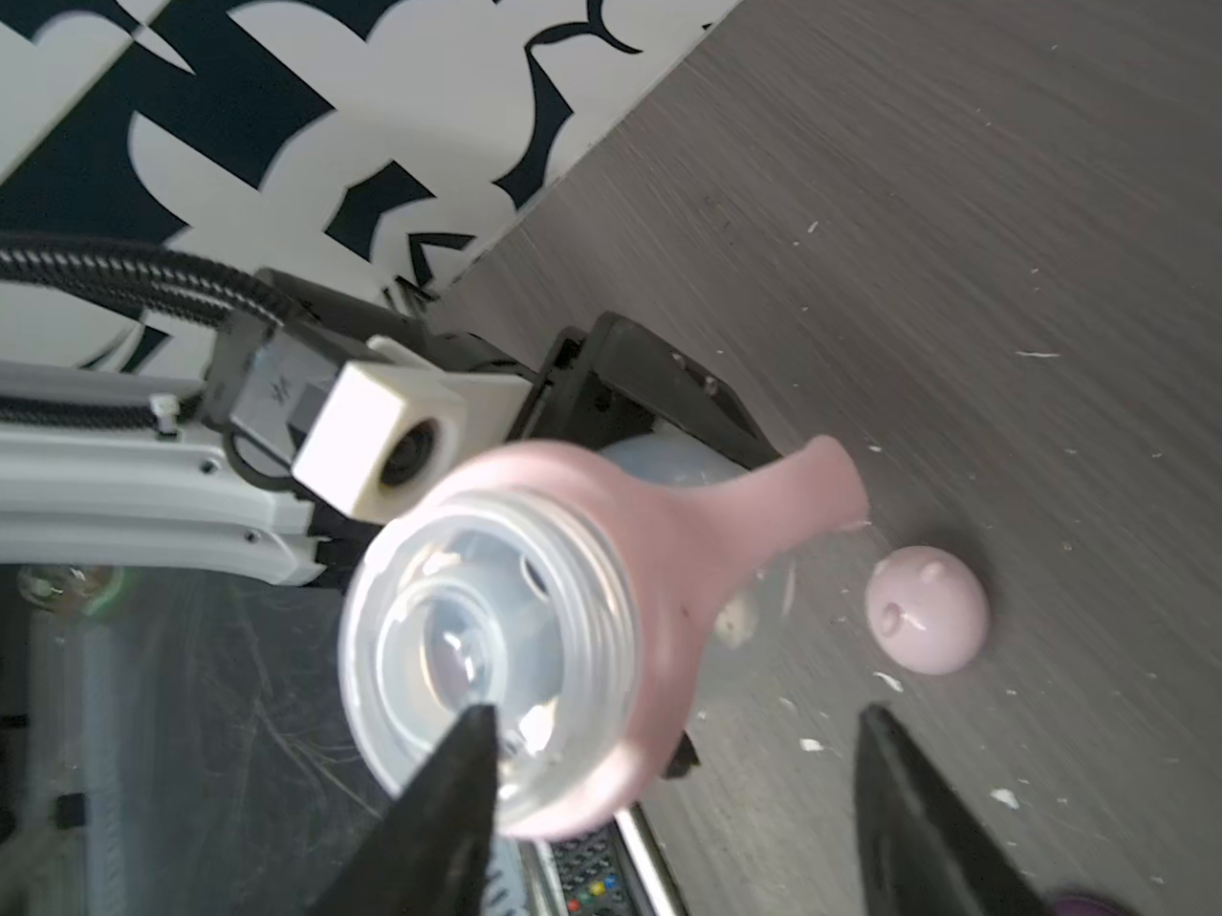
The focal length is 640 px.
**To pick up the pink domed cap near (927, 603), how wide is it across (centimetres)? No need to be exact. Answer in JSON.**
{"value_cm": 6}

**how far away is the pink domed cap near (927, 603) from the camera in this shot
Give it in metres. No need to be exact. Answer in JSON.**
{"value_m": 0.35}

